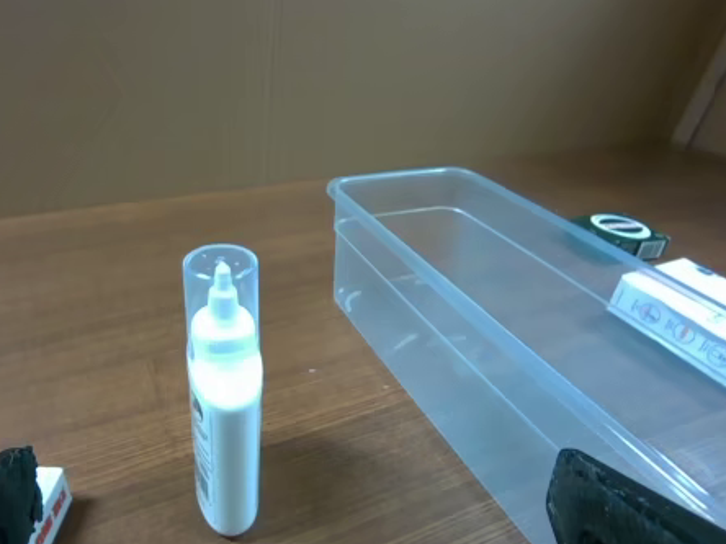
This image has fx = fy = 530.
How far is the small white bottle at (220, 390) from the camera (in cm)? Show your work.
Physical span ≈ 2.8 cm
Edges: (191, 392), (261, 389)
Span in the image = √((261 - 191)² + (392 - 389)²) = 70 px
Depth = focal length · physical span / span in the image = 530 · 2.8 / 70 = 21.2 cm
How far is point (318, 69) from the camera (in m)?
0.597
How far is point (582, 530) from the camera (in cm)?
8.4
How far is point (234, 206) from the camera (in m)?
0.592
